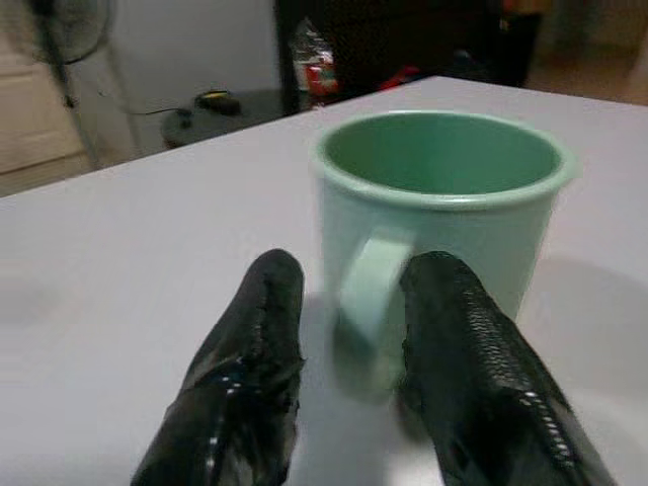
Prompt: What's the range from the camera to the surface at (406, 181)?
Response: Its depth is about 18 cm.

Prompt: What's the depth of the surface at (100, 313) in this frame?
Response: 20 cm from the camera.

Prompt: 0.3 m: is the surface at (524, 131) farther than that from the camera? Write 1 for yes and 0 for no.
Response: 0

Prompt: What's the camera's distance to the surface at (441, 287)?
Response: It's roughly 8 cm from the lens.

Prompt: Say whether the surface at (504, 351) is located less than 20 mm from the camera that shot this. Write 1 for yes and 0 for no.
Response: 0

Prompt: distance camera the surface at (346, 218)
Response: It's roughly 12 cm from the lens.

